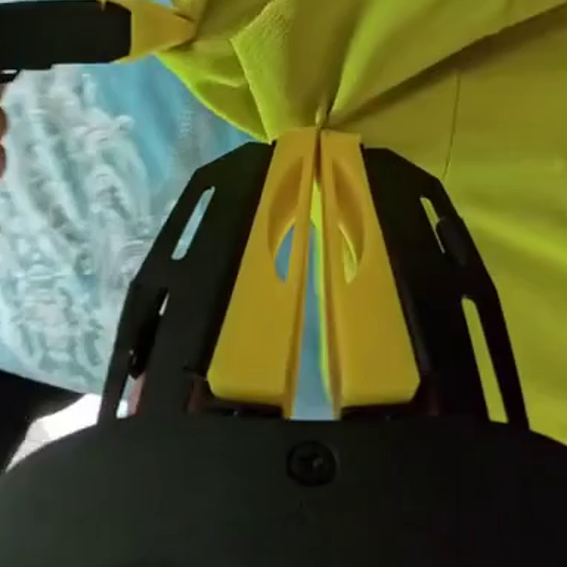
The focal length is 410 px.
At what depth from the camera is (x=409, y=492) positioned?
52 millimetres

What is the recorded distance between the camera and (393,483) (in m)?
0.053

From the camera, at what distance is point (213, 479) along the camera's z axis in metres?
0.054

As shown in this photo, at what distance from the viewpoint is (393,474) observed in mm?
53

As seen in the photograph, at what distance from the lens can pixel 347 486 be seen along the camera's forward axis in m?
0.053
